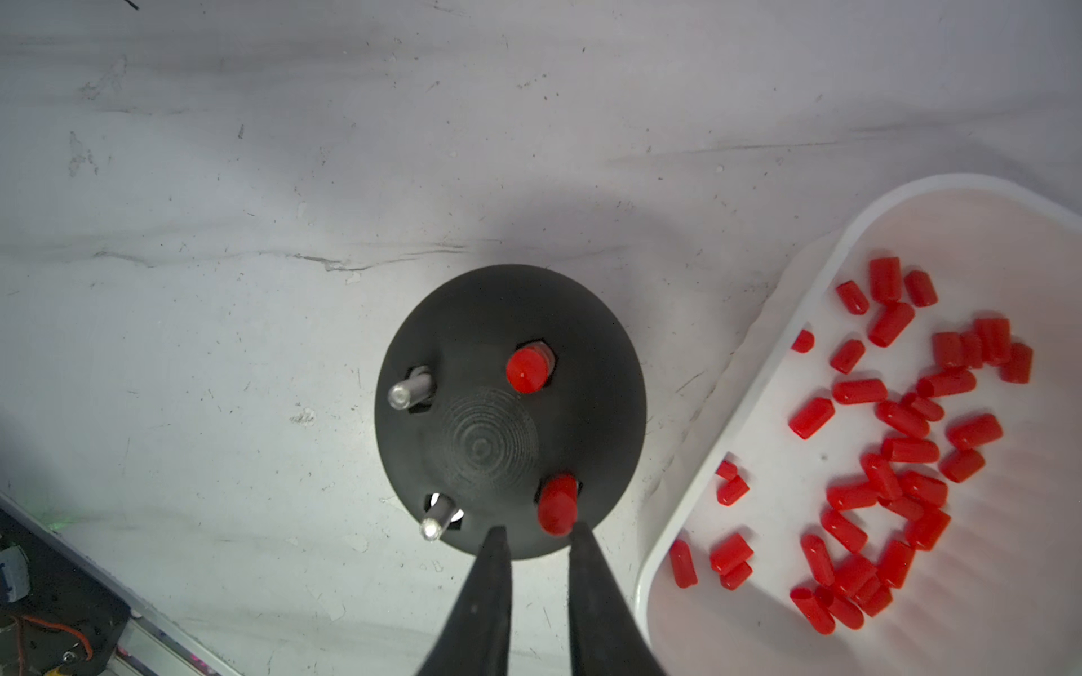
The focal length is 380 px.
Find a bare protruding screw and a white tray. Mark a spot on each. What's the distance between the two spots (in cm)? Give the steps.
Bare protruding screw: at (411, 390), depth: about 11.7 cm
White tray: at (952, 637), depth: about 18.6 cm
Difference in the image plane: about 27.2 cm
Depth difference = 18.6 - 11.7 = 6.9 cm
Straight-line distance = sqrt(difference in the image plane^2 + depth difference^2) = sqrt(27.2^2 + 6.9^2) = 28.1 cm
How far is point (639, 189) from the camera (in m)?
0.23
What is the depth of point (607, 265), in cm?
22.9
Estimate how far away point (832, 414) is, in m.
0.21
